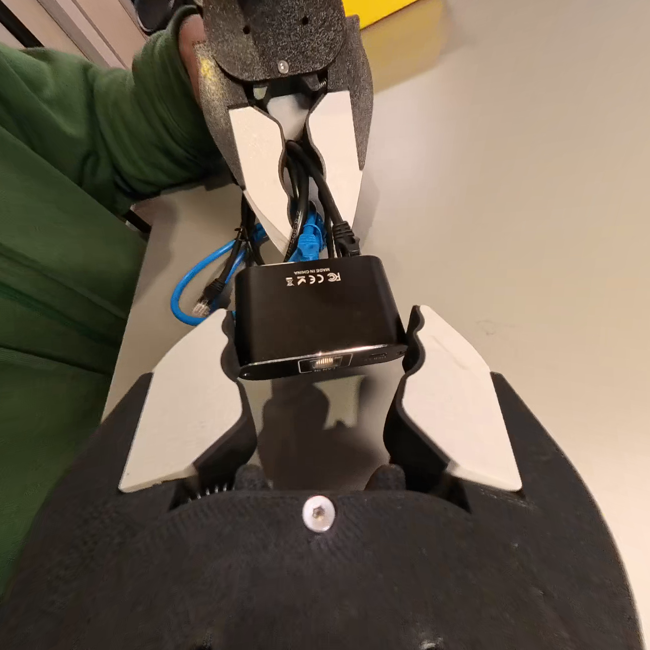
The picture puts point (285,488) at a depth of 16.9cm.
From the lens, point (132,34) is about 264.7cm away.
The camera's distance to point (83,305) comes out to 24.8cm.
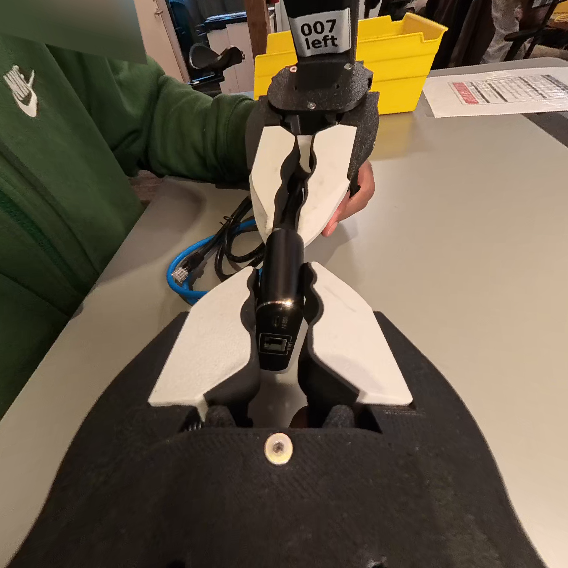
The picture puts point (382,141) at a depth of 37.9cm.
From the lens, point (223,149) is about 31.6cm away.
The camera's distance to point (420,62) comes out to 36.7cm.
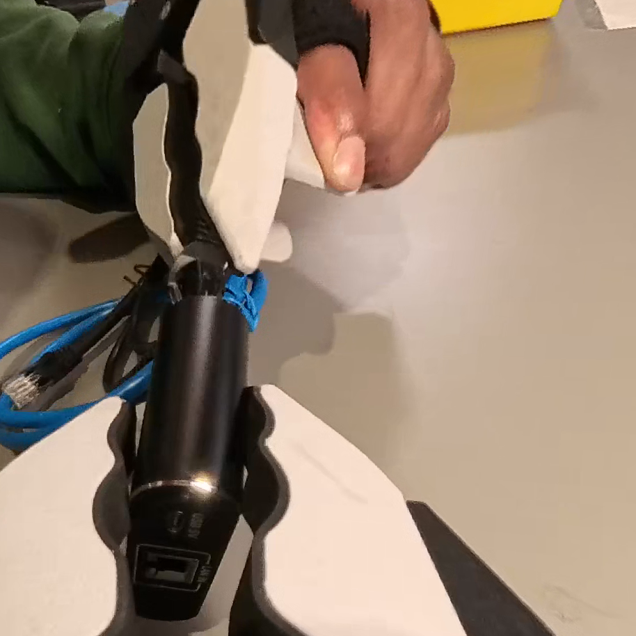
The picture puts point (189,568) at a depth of 10.8cm.
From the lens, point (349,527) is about 8.6cm away.
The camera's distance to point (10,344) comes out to 24.0cm.
